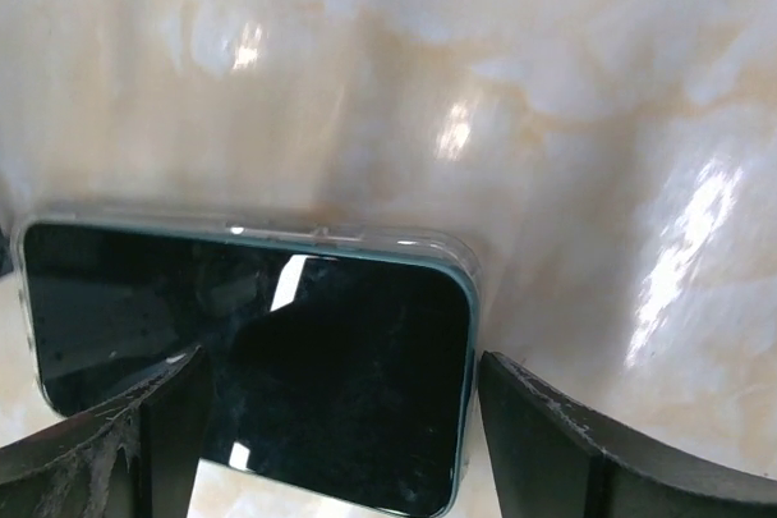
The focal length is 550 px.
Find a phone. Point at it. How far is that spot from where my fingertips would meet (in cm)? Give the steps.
Where the fingertips would meet: at (344, 364), depth ≈ 14.9 cm
Phone: at (326, 312), depth ≈ 14.6 cm
Ahead = object depth - fingertip depth = 14.6 - 14.9 = -0.3 cm
Right of the fingertips ≈ -0.5 cm
Down from the fingertips ≈ -1.4 cm
Total distance = √(ahead² + right² + down²) = √((-0.3)² + (-0.5)² + (-1.4)²) = 1.5 cm
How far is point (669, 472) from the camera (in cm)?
7.3
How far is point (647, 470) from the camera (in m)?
0.074
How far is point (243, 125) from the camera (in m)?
0.153
